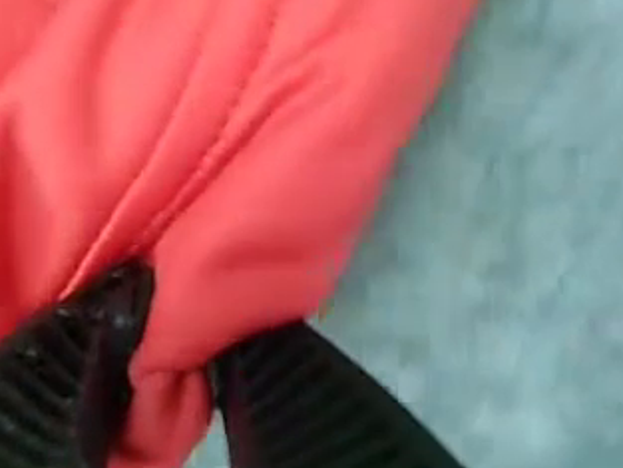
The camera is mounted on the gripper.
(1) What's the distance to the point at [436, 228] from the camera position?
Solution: ~17.8 centimetres.
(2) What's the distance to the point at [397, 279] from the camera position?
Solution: ~18.0 centimetres.
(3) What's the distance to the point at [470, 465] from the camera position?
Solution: ~19.9 centimetres.
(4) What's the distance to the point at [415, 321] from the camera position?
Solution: ~18.4 centimetres.
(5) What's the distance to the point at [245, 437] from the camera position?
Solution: ~10.5 centimetres.
